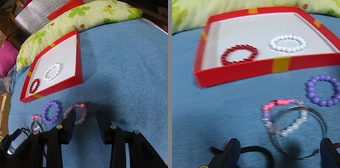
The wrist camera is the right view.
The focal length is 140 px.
the red box at (272, 65) / the point at (307, 78) distance (centimeters): 5.7
the red box at (272, 65) depth (centimeters): 20.3
the point at (201, 72) camera distance (centimeters): 18.8
range to the point at (208, 35) (centimeters): 32.1
distance camera to the point at (301, 82) (centimeters): 20.1
